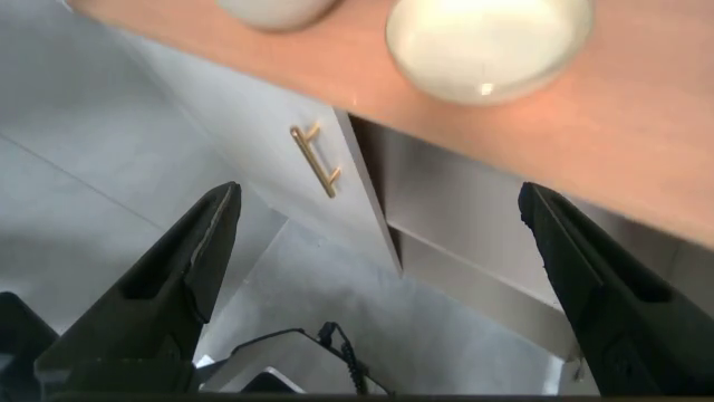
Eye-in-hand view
| distance from camera to pixel (196, 31) | 12.5 in |
| distance from camera to pixel (461, 166) | 24.8 in |
| distance from camera to pixel (605, 153) | 7.9 in |
| distance from camera to pixel (233, 47) | 11.7 in |
| distance from camera to pixel (283, 133) | 17.7 in |
| distance from camera to pixel (141, 77) | 23.1 in |
